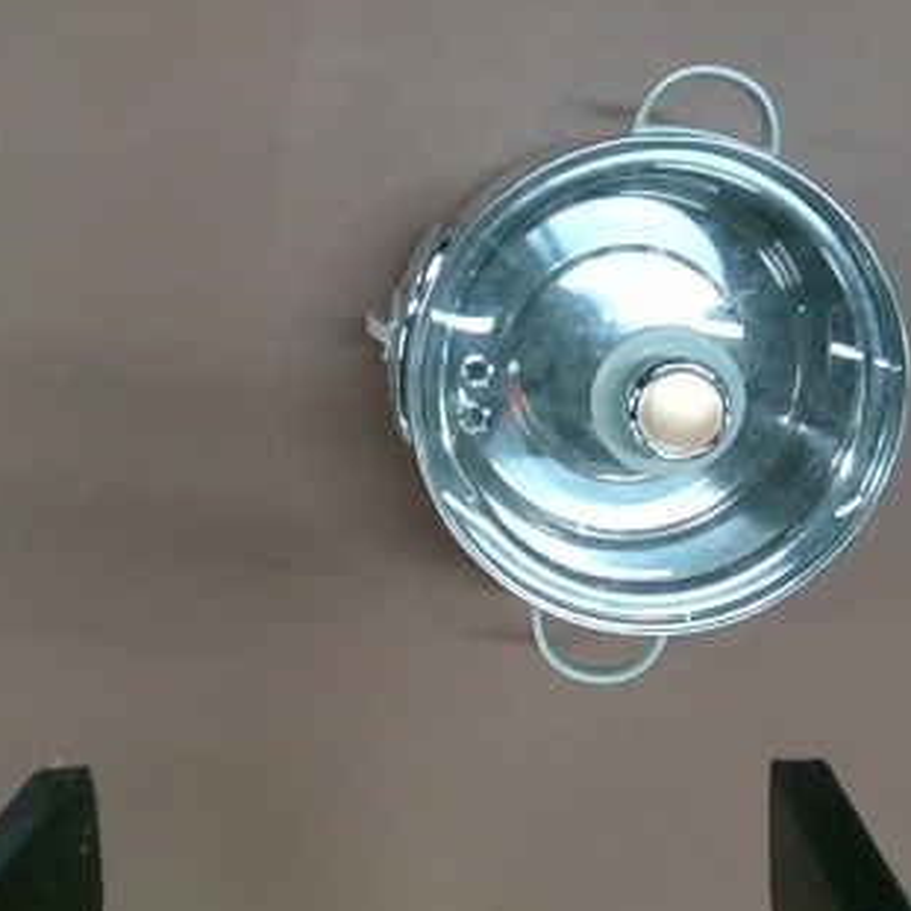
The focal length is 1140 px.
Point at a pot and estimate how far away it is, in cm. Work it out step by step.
Pixel: (650, 342)
Edge pixels: (442, 514), (868, 247)
Size in pixels = sqrt((868 - 442)^2 + (514 - 247)^2) = 503 px
True size: about 24.1 cm
Distance = focal length * true size / size in pixels = 1140 * 24.1 / 503 = 54.6 cm
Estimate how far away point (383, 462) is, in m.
0.676
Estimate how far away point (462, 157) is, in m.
0.655
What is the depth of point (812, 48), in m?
0.657
